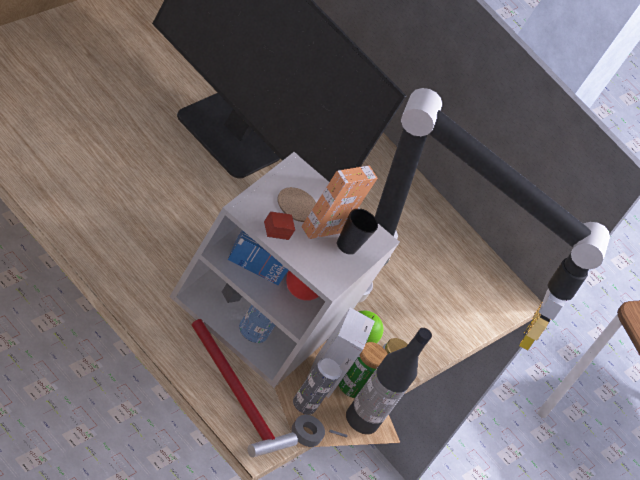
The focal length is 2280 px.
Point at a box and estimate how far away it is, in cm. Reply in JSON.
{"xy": [339, 201], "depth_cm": 455.3}
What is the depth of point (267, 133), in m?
5.084
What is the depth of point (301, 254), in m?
4.582
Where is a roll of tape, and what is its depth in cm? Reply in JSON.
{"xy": [312, 426], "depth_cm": 468.6}
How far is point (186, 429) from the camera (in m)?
5.543
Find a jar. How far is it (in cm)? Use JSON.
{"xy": [362, 369], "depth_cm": 473.4}
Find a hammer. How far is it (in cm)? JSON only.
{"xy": [243, 398], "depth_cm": 463.9}
